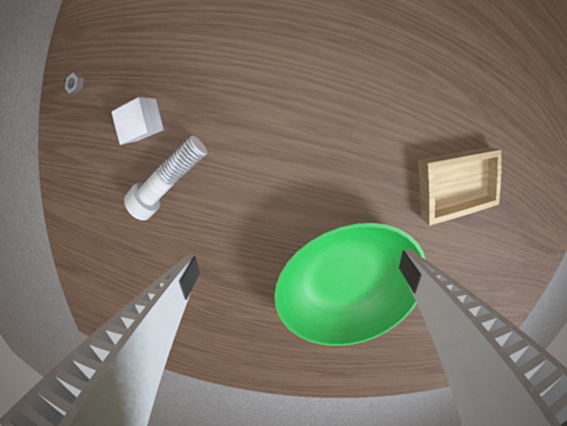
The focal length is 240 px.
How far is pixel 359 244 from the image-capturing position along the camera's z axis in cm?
21.9

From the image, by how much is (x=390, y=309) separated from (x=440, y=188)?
134 millimetres

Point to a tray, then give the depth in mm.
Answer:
[459,184], 196 mm

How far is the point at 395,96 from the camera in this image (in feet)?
0.569

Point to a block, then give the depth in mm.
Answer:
(137, 120), 154 mm

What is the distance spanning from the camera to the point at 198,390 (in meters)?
1.441

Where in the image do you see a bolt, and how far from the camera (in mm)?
(163, 179), 177 mm

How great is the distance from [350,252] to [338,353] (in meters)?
0.167

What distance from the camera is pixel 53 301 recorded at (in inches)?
46.86

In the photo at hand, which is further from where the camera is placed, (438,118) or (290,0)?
(438,118)

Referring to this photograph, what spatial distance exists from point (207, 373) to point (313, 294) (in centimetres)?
23.7

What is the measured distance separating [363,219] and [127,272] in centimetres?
26.6

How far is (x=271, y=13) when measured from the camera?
0.150m

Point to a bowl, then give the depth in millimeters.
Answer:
(346, 285), 237 millimeters

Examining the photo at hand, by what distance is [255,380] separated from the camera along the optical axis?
0.316 metres

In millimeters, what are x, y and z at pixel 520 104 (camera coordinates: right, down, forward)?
(267, -122, 162)

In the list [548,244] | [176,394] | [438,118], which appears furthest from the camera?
[176,394]

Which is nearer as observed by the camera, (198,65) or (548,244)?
(198,65)

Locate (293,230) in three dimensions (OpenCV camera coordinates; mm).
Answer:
(9, 16, 219)

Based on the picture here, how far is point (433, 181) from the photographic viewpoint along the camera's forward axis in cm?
18.1

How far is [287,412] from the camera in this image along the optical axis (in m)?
1.552

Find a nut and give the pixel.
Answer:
[71,83]
